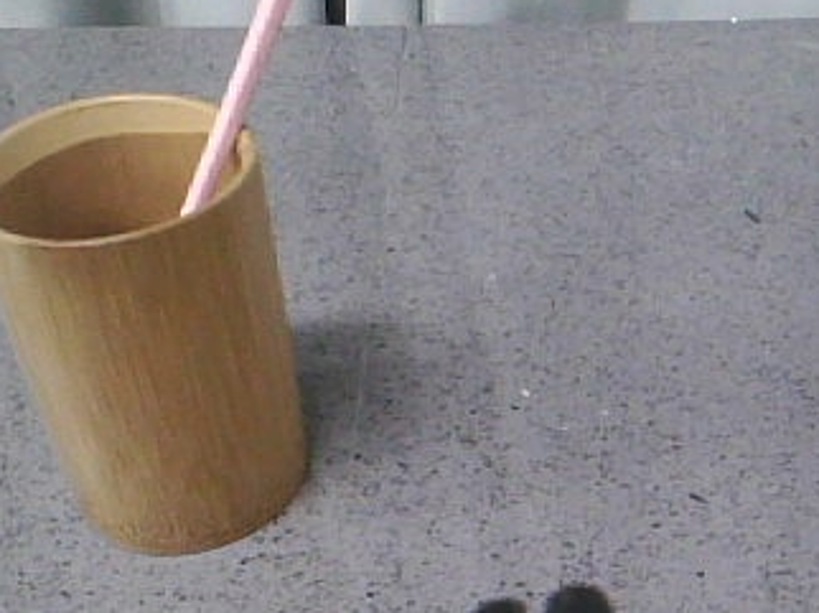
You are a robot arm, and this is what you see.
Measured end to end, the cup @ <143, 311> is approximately 0.146 meters.
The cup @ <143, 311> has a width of 0.078 meters.
